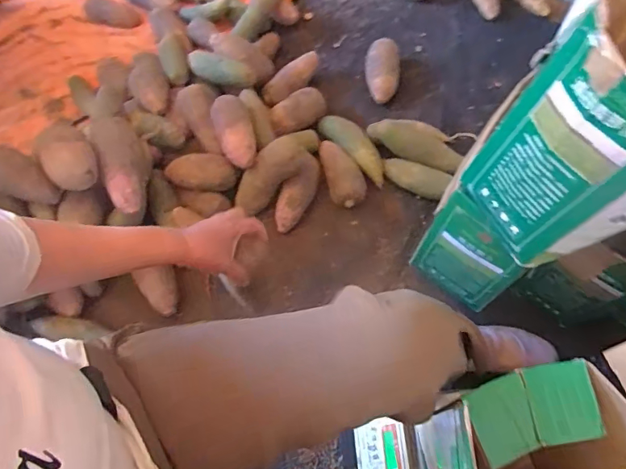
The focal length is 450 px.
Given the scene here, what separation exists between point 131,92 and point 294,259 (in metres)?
0.498

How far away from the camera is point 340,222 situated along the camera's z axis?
3.011ft

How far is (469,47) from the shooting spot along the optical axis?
108.8cm

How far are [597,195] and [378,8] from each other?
0.953 m

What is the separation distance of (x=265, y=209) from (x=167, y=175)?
0.664ft

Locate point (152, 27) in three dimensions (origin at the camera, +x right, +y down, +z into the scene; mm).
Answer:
(-395, -512, 1133)

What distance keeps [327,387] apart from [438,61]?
93.8 centimetres

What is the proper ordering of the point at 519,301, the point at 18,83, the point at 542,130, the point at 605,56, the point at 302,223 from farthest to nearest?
the point at 18,83
the point at 302,223
the point at 519,301
the point at 542,130
the point at 605,56

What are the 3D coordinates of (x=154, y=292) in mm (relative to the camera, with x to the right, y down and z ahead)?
(-284, 105, 823)

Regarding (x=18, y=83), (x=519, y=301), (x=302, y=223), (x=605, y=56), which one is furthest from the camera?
(x=18, y=83)

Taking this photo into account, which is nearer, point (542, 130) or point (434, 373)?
point (434, 373)

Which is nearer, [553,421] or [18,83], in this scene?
[553,421]

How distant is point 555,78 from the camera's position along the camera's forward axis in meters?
0.385

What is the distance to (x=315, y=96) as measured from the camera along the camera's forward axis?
0.974 metres

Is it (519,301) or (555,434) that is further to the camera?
(519,301)

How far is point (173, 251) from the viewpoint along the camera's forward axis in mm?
518

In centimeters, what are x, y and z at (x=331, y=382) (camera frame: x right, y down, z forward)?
(1.6, 13.1, 40.1)

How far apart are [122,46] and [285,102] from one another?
18.81 inches

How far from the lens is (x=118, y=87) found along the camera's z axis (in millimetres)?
1000

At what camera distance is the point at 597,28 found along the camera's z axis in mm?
332

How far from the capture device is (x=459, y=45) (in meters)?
1.096

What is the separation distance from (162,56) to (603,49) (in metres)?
0.894

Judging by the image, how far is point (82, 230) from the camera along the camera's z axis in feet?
1.564
